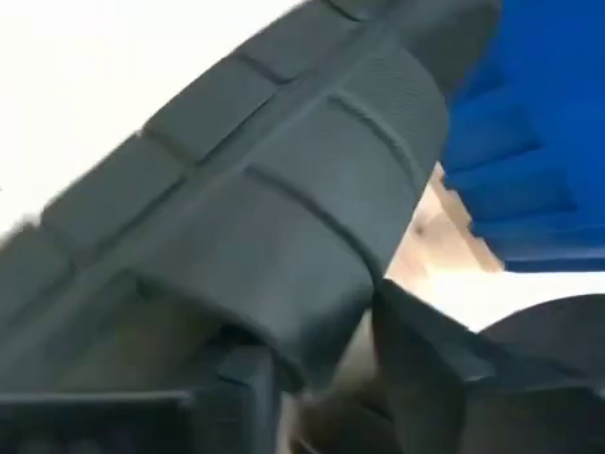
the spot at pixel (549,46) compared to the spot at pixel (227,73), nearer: spot at pixel (227,73)
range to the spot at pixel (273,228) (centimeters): 8.7
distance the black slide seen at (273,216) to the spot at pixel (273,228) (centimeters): 0.3
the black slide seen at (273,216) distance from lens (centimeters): 8.8
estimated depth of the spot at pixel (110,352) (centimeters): 8.9
